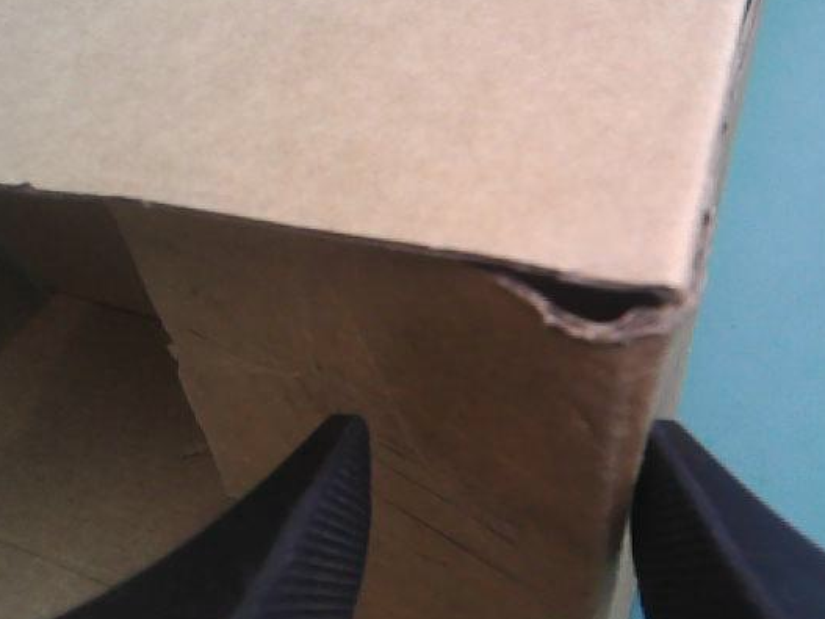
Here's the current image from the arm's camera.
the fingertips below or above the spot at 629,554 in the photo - above
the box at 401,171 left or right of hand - left
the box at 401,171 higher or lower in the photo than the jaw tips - higher
